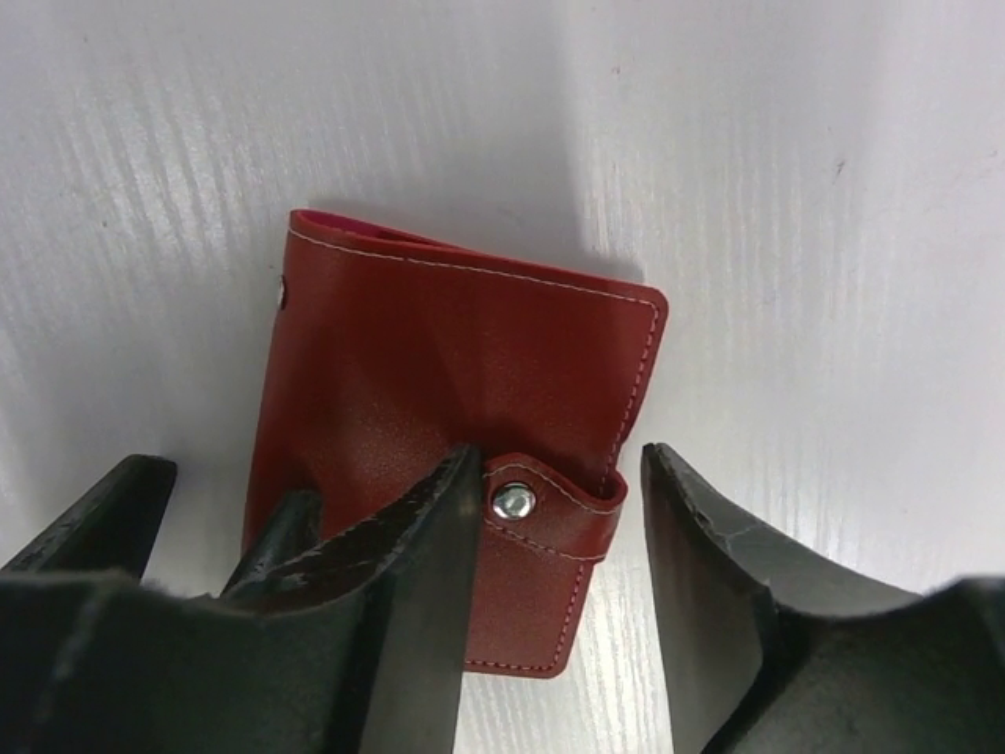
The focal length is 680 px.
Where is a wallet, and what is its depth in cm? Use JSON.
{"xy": [448, 346], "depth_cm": 13.8}
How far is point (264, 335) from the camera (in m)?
0.14
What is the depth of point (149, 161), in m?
0.13
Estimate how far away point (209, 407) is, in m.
0.15
